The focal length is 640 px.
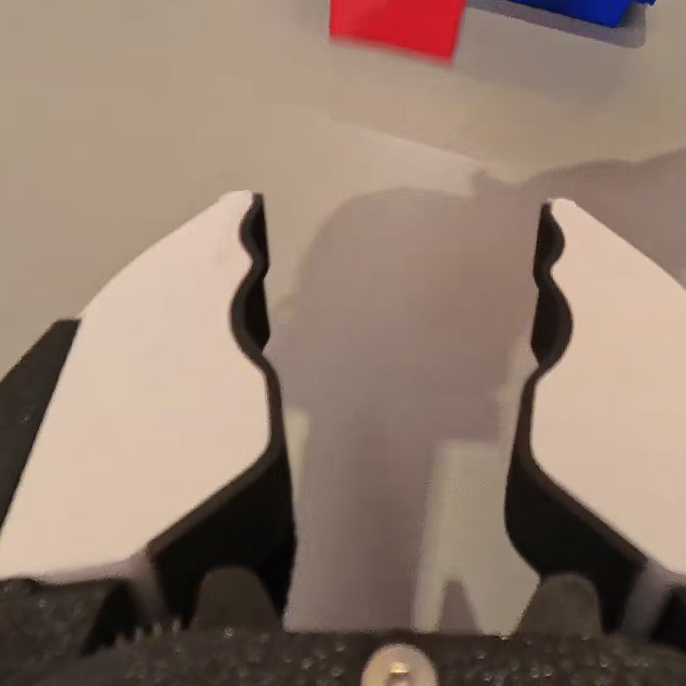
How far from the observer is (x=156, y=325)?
0.306 feet

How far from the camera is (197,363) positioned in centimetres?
8.7

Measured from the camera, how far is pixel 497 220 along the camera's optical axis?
0.33 m

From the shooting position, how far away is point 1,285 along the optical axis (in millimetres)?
293

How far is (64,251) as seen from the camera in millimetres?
304

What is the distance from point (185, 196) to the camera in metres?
0.33

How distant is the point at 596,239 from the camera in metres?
0.11

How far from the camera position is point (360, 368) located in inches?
11.00

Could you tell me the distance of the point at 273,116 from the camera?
0.37 meters

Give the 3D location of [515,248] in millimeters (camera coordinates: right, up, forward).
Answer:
(91, 52, 322)
